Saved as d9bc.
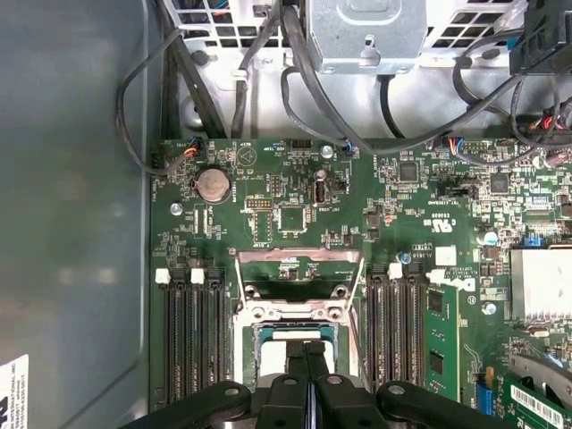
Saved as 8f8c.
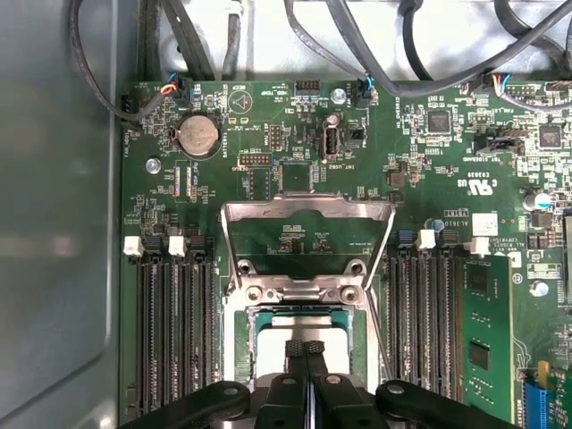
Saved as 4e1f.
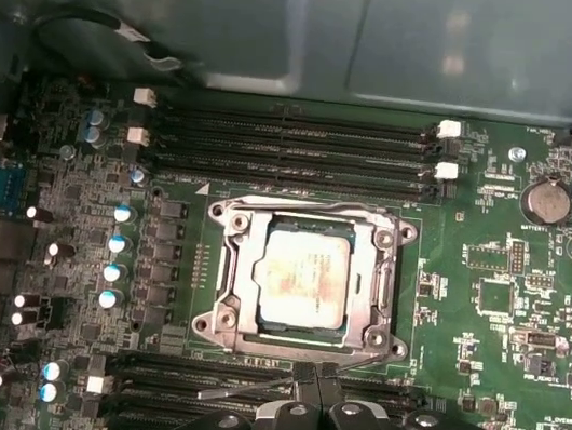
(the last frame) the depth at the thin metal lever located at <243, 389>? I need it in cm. 19.3 centimetres
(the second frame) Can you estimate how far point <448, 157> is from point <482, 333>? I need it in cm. 8.6 centimetres
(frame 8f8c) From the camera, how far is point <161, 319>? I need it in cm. 17.3 centimetres
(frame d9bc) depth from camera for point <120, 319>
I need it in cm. 18.5 centimetres
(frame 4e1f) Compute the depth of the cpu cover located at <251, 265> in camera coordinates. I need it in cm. 20.3 centimetres
